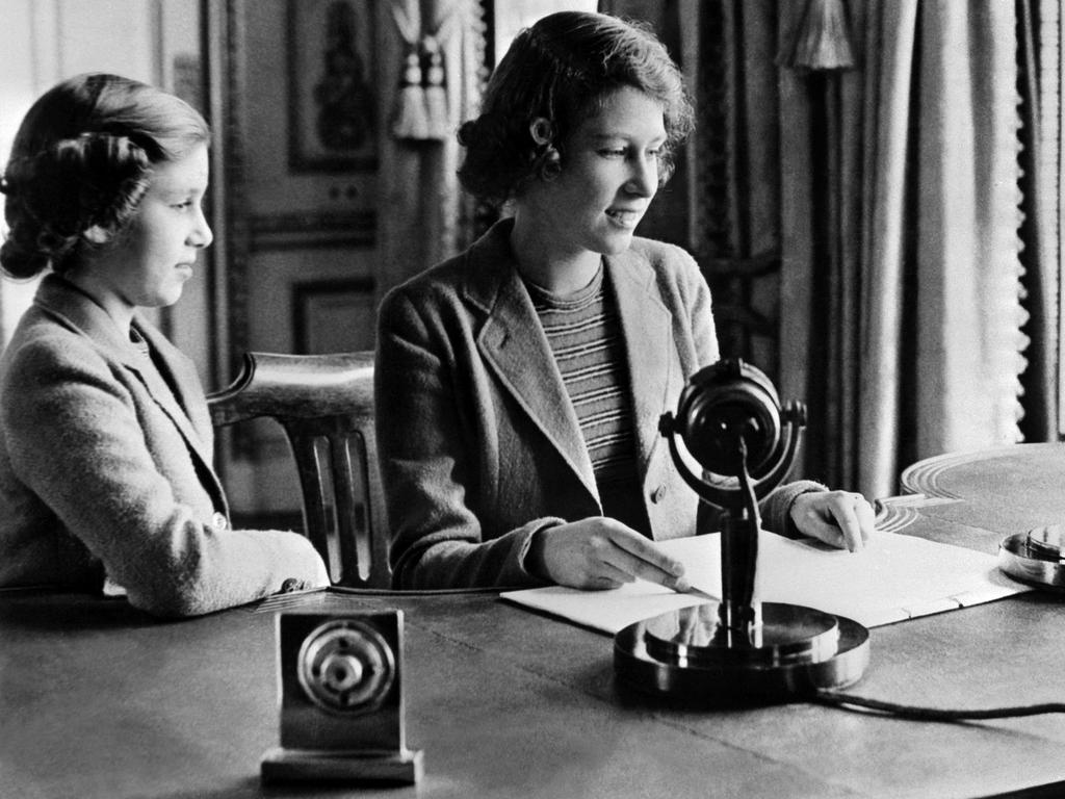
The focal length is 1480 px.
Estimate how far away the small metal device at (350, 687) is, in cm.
108.3
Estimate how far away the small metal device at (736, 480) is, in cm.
127.9
